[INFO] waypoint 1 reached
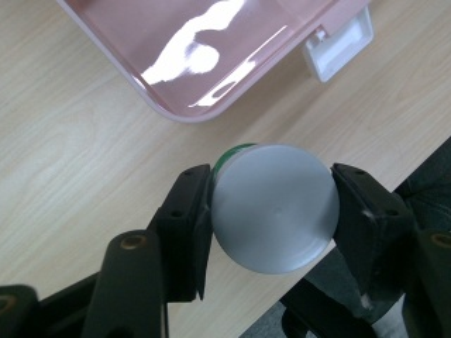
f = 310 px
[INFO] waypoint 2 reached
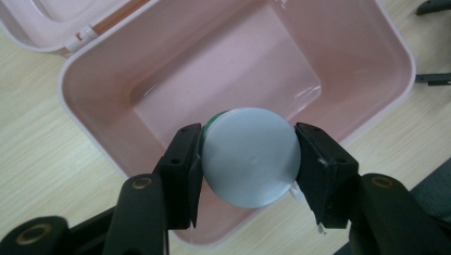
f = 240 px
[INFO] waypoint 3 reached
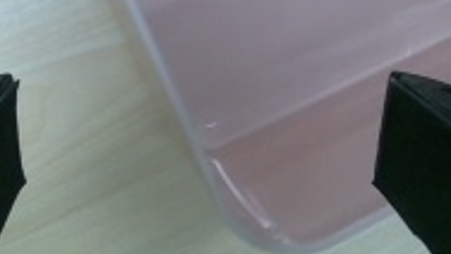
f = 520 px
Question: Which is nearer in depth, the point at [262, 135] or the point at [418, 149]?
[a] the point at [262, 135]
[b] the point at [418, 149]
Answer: b

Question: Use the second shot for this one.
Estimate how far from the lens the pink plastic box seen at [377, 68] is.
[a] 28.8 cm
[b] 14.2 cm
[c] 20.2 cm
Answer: c

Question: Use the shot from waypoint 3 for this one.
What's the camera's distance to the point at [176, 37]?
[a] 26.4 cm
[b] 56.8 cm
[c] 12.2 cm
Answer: a

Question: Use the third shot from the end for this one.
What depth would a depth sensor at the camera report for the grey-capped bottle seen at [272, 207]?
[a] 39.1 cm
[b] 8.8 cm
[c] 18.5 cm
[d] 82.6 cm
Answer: b

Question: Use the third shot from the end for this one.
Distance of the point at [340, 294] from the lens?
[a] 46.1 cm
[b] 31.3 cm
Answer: a

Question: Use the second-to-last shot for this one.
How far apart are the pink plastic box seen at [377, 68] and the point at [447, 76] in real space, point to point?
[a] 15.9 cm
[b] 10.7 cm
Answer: a

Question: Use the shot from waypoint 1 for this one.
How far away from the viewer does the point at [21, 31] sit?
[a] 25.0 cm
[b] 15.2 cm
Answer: a

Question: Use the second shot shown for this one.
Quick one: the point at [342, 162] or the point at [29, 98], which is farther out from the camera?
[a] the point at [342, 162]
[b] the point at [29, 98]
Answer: b

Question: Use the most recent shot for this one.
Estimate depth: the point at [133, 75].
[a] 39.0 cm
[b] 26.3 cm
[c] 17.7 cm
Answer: b

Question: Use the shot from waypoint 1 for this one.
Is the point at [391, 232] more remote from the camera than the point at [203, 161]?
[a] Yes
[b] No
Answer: b

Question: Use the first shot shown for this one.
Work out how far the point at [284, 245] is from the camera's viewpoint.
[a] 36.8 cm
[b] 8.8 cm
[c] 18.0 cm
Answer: b

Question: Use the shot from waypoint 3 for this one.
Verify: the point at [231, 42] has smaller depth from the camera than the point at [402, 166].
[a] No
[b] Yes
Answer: a

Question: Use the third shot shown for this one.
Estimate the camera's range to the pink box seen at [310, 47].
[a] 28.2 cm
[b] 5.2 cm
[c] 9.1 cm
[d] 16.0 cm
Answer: a

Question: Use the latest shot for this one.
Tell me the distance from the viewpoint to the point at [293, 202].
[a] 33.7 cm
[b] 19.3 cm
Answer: b

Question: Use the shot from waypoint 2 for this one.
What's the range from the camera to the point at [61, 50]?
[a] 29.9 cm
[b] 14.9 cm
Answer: b

